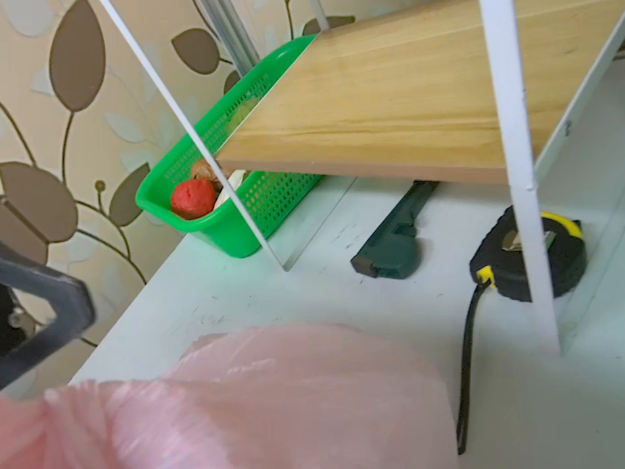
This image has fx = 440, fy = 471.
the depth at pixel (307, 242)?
As far as I can tell, pixel (307, 242) is 55.2 centimetres from the camera.

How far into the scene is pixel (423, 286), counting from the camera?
The estimated depth of pixel (423, 286) from the camera is 43.1 centimetres.

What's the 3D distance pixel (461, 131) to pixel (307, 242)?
The straight-line distance between pixel (461, 131) and pixel (307, 242) is 28.9 centimetres.

